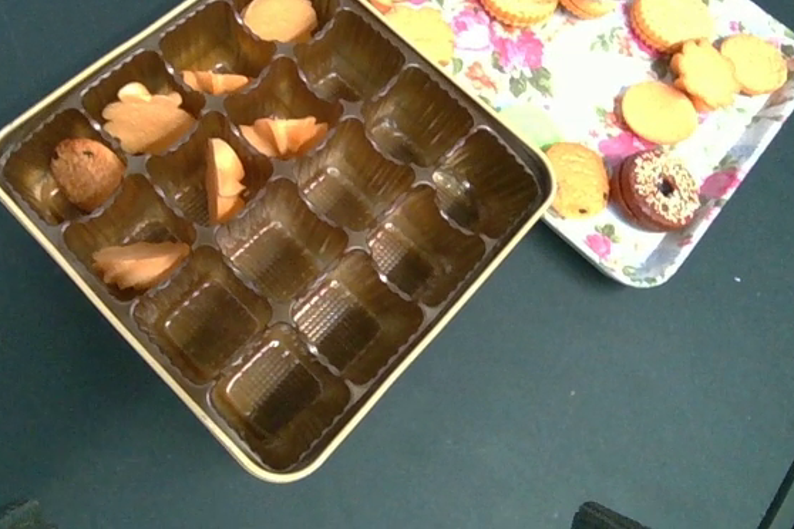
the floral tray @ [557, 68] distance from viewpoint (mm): 357
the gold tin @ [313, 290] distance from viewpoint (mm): 286
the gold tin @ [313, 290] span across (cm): 17.9
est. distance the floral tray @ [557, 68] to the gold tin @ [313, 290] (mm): 197
